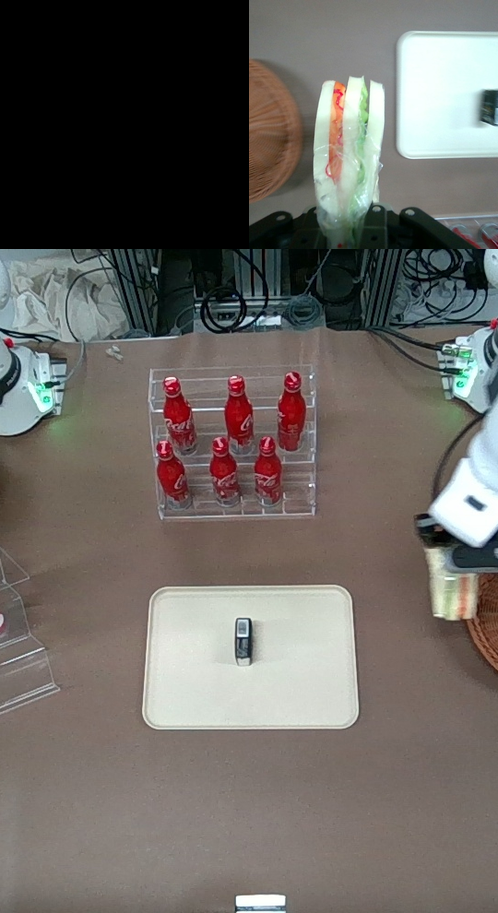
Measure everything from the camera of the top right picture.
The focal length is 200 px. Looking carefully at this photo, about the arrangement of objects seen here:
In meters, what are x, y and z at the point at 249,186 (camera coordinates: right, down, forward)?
(-0.249, 0.125, 0.407)

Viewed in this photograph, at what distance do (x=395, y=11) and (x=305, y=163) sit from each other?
373 millimetres

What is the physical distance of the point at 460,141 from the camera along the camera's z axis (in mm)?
447

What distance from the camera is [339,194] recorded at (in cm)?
10.2

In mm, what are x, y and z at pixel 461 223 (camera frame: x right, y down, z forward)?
(212, 238, 474)

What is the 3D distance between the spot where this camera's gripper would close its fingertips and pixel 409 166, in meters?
0.307

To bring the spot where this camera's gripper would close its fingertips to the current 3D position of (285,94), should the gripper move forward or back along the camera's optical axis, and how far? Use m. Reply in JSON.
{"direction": "forward", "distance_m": 0.212}

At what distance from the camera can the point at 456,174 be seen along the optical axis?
45.9 centimetres

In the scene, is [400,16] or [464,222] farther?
[464,222]

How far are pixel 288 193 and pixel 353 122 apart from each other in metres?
0.415

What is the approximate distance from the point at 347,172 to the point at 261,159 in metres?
0.387

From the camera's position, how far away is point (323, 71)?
422 millimetres

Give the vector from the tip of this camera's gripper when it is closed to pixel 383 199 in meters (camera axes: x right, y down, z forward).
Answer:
(0.031, 0.118, 0.299)

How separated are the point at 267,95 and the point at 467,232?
541 millimetres

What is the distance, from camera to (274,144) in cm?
41.8

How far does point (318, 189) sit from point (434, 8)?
0.438 meters

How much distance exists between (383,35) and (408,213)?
0.385 metres

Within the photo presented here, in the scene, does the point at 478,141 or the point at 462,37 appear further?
the point at 478,141

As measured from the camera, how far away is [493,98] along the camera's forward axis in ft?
1.304

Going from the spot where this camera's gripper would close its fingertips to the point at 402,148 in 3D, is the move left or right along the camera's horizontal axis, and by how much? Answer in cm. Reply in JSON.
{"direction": "right", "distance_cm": 7.4}

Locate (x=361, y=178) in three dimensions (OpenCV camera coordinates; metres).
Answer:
(-0.006, 0.029, 0.106)

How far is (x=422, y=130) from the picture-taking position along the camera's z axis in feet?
1.449

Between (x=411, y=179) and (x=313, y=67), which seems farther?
(x=411, y=179)

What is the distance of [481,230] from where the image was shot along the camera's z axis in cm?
46.8

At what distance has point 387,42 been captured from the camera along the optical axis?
418mm
